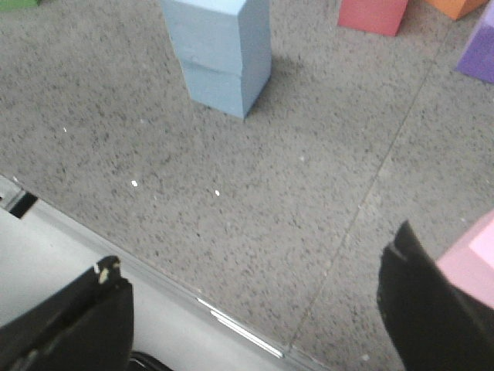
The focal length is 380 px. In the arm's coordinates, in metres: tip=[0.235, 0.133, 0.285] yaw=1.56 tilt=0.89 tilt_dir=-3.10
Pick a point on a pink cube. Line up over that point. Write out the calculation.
Pink cube: at (467, 264)
Where the gripper would land: (272, 349)
Offset right in the image: about 0.126 m
Offset up in the image: about 0.041 m
Image right, in the arm's axes = (cos(yaw), sin(yaw)) = (cos(1.56), sin(1.56)) = (0.011, 1.000)
Image up, in the arm's axes = (-sin(yaw), cos(yaw)) = (-1.000, 0.011)
Move = offset right * image right + offset up * image up = 0.126 * (0.011, 1.000) + 0.041 * (-1.000, 0.011) = (-0.040, 0.126) m
Goal = tip + move = (0.235, 0.133) + (-0.040, 0.126) = (0.195, 0.259) m
Distance to move = sqrt((-0.040)^2 + 0.126^2) = 0.132 m
Already lined up (within 0.02 m)? 0.132 >= 0.02, so no
